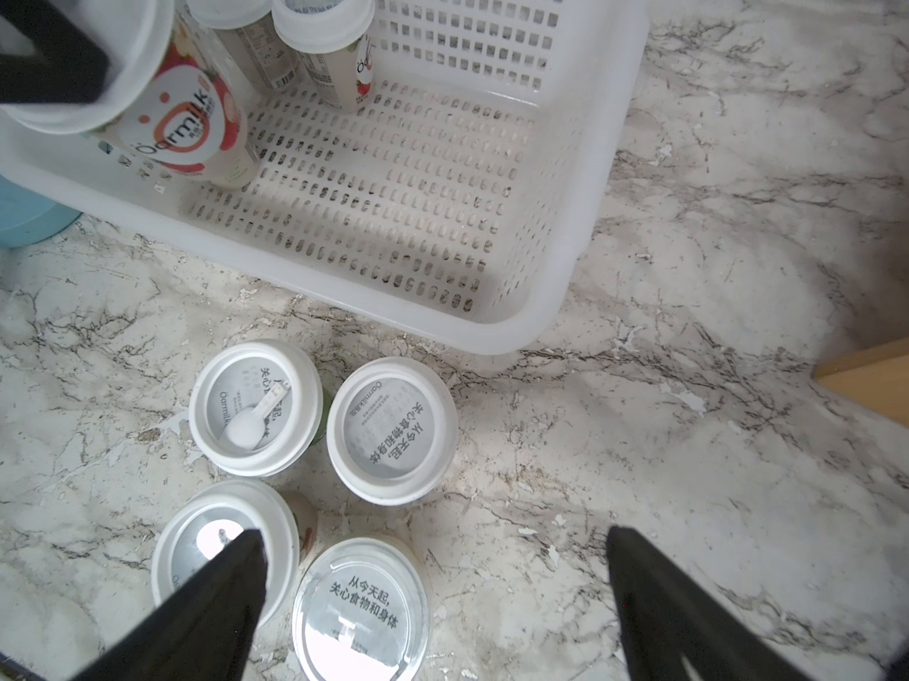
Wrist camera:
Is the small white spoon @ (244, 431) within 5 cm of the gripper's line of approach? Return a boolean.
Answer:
False
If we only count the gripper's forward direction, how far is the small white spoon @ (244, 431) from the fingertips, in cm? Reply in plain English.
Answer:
To be level with the small white spoon @ (244, 431), the gripper must still advance 10.1 cm.
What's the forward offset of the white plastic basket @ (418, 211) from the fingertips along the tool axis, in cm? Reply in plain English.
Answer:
The axial distance from the jaws to the white plastic basket @ (418, 211) is 25.5 cm.
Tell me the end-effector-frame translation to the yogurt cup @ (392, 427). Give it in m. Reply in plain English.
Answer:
In the end effector's own frame, reaching the yogurt cup @ (392, 427) takes a move of 0.020 m to the left, 0.044 m down and 0.101 m forward.
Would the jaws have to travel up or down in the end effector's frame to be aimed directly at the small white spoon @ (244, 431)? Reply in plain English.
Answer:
For pointing at the small white spoon @ (244, 431), the required vertical shift in the gripper's frame is down.
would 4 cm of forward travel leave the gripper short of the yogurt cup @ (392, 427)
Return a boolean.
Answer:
True
